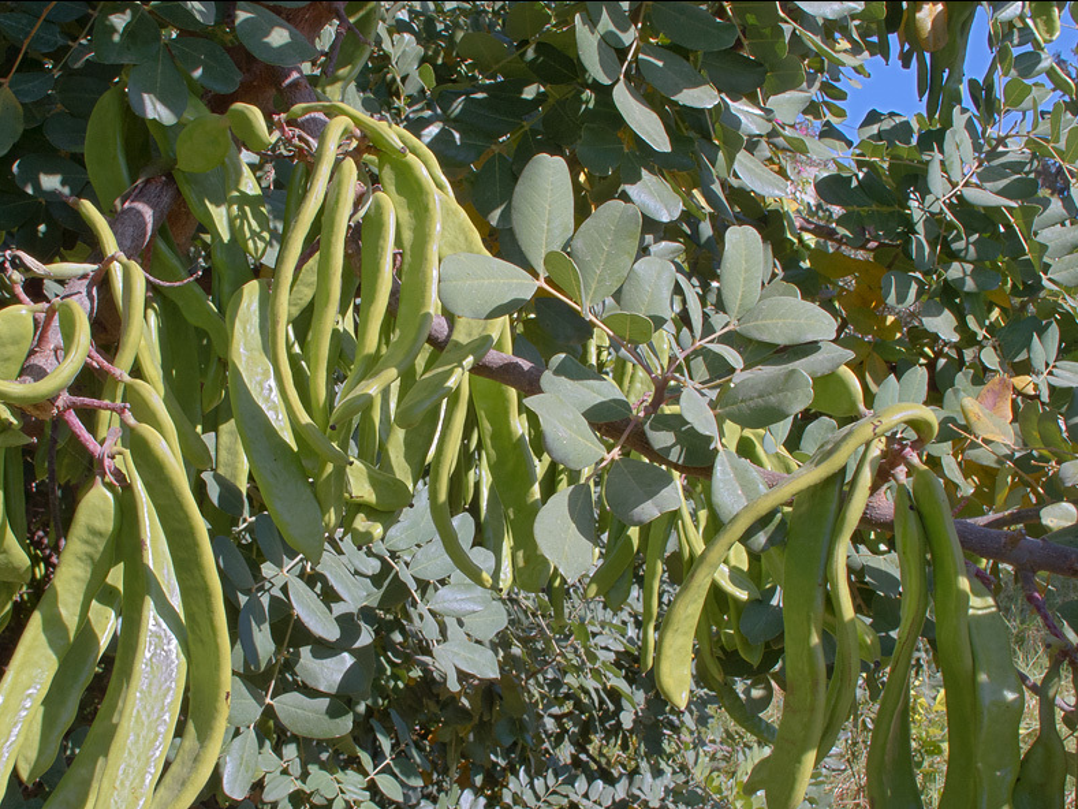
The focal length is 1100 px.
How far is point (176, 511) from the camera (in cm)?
41.1
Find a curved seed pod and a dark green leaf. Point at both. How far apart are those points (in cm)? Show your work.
Curved seed pod: pixel (197, 627), depth: about 41.6 cm
Dark green leaf: pixel (543, 209), depth: about 51.7 cm
Offset across the image: about 22.9 cm
Depth offset = 51.7 - 41.6 = 10.1 cm
Distance = sqrt(offset across the image^2 + depth offset^2) = sqrt(22.9^2 + 10.1^2) = 25.0 cm
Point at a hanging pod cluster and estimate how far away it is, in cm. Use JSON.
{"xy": [96, 565], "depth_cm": 42.2}
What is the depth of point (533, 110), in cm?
66.6
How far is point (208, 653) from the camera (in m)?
0.411
